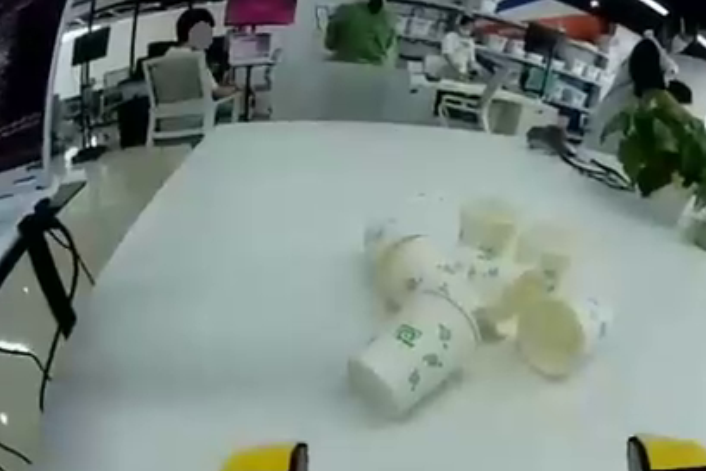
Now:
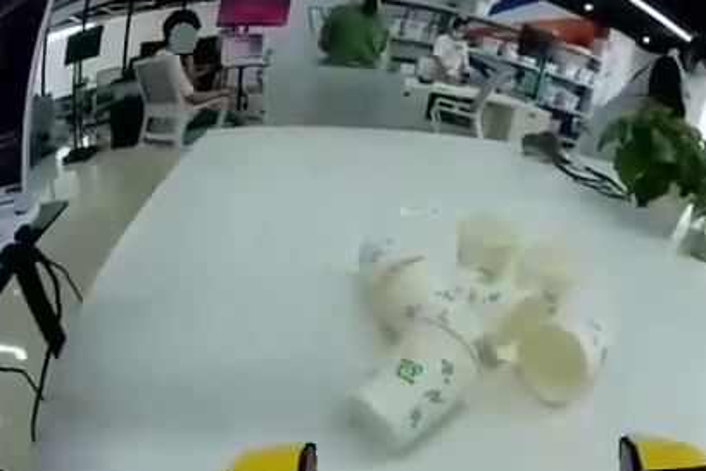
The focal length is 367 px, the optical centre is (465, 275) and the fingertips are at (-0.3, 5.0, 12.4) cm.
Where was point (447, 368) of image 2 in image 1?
[445, 334]
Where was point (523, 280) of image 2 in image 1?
[523, 257]
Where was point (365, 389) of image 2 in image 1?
[364, 353]
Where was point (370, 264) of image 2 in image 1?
[374, 243]
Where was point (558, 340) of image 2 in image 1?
[557, 315]
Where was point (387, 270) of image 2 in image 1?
[390, 246]
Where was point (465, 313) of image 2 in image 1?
[465, 285]
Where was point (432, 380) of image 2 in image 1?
[430, 345]
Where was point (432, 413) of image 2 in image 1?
[430, 377]
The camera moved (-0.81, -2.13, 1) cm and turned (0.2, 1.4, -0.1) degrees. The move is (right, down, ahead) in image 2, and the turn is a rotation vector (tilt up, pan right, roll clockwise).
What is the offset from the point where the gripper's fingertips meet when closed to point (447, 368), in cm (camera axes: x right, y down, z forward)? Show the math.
Same point in image 1: (445, 334)
Lens distortion: small
With the camera's turn undone = (445, 334) rotated by (-0.2, -1.4, 0.1) degrees = (436, 335)
Disparity in y = 335 − 368 = -33 px
Pixels from centre = 335 − 275 = 60 px
Depth = (focal length × move down − pixels from centre × move ahead) ÷ disparity = (367 × (-2.13) − 60 × 1) ÷ (-33) = (-781.71 − 60) ÷ (-33) = -841.71 ÷ (-33) = 25.5 cm
Right of the camera ≈ -1.3 cm
Down from the camera ≈ 6.7 cm
From the fingertips = (right, down, depth) − fingertips = (-1.3, 6.7, 25.5) − (-0.3, 5.0, 12.4) = (-1.0, 1.7, 13.1) cm
Would closing now pinch that exact spot? no
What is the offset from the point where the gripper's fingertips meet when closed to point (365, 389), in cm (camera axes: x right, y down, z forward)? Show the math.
Same point in image 1: (364, 353)
Lens distortion: too large to triangulate
Estimated depth ≈ 22.6 cm
Right of the camera ≈ -6.6 cm
Down from the camera ≈ 7.5 cm
From the fingertips = (right, down, depth) − fingertips = (-6.6, 7.5, 22.6) − (-0.3, 5.0, 12.4) = (-6.3, 2.5, 10.2) cm
Would closing now pinch that exact spot? no
